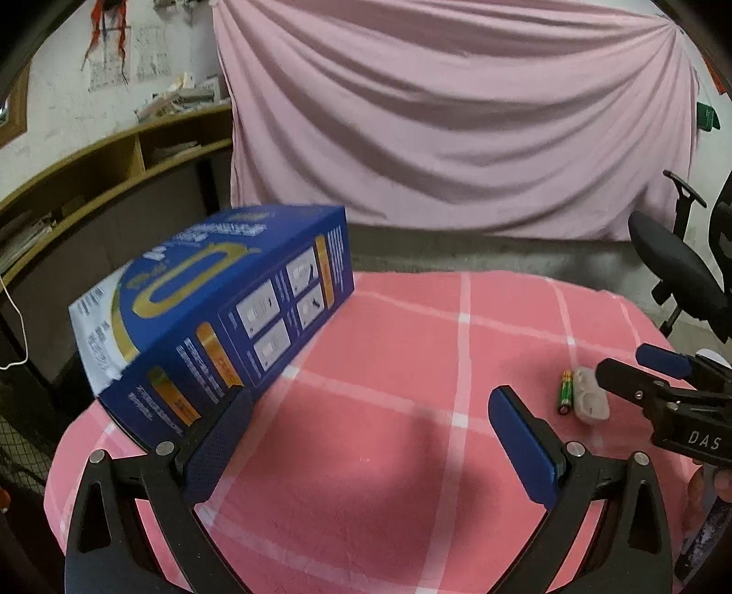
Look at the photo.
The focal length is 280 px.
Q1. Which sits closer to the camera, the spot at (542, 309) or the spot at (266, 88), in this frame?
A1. The spot at (542, 309).

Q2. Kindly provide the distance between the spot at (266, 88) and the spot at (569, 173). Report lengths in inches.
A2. 41.7in.

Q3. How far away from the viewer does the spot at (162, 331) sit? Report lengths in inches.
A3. 3.4in.

